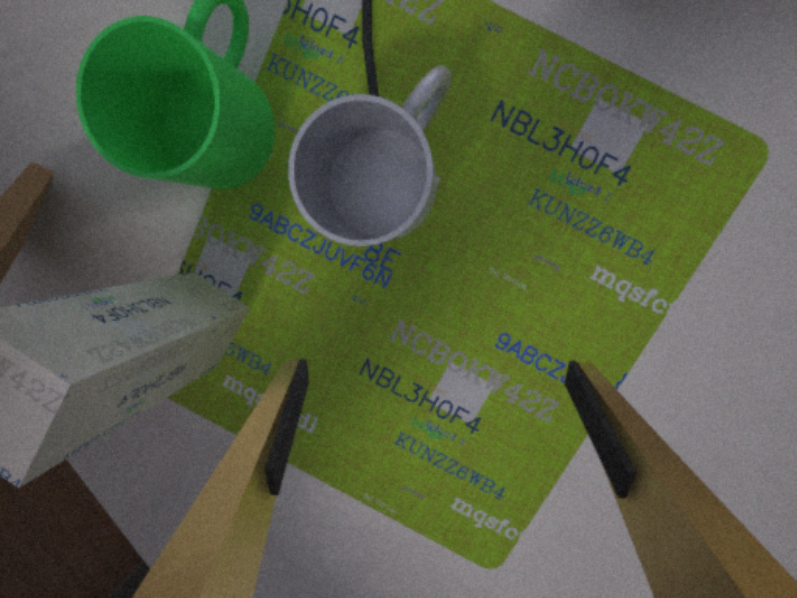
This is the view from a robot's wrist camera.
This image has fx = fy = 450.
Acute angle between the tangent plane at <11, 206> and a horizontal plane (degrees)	90
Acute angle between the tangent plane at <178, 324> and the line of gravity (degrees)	0
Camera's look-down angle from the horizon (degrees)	79
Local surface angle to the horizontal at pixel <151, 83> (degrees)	90
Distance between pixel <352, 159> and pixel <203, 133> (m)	0.110
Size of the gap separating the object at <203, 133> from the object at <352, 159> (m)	0.044
